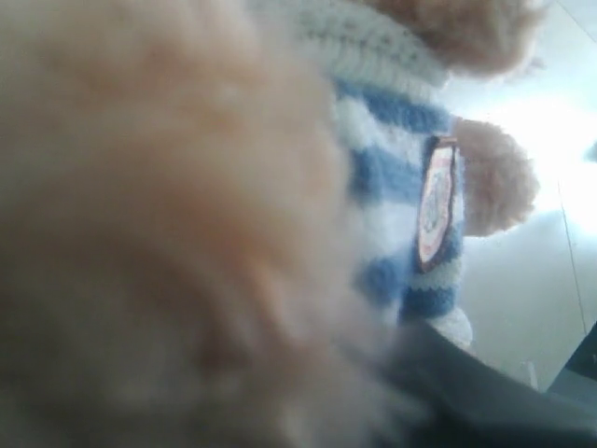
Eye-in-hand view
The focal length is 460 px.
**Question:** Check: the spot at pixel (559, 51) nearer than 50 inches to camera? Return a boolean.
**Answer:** true

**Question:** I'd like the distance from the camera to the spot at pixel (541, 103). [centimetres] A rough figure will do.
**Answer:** 80 centimetres

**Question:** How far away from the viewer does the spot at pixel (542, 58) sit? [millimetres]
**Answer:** 846 millimetres

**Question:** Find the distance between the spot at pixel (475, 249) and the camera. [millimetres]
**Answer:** 517 millimetres

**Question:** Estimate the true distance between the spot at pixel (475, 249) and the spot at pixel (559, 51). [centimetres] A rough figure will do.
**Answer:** 66 centimetres

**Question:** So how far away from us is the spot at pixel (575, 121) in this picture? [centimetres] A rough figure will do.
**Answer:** 94 centimetres

